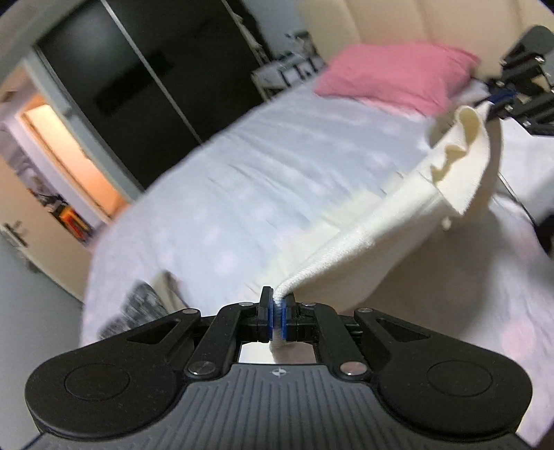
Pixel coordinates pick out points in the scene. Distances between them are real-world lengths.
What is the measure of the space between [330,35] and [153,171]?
5.822ft

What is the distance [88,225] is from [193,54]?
240.5 cm

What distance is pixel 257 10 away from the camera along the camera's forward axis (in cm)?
152.2

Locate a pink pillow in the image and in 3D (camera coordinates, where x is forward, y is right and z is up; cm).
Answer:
(398,80), at (72.2, 41.1, 53.4)

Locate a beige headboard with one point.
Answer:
(432, 20)

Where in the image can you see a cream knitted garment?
[398,215]

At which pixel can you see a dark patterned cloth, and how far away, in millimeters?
[135, 307], 544 millimeters

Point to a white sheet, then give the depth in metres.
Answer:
(242, 180), 0.891 metres

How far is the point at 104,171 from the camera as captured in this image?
1799 mm

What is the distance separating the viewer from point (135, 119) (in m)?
1.775

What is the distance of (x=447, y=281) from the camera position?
0.370 meters

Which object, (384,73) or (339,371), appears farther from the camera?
(384,73)

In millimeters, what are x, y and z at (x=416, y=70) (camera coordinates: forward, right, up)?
(687, 479, 573)

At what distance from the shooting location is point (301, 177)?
0.749 m

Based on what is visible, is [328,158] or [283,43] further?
[283,43]

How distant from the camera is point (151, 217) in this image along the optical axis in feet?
3.493

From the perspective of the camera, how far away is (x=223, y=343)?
0.073 m

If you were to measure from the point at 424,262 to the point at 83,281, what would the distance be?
242.4 cm

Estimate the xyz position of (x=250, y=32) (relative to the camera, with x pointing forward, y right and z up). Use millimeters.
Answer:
(1801, -265, 1799)

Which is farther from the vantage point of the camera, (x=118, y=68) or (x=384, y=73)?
(x=118, y=68)

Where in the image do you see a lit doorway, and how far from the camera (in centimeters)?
(69, 152), 228.7 centimeters

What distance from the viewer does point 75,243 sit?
1971 mm

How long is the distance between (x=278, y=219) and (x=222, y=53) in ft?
6.442
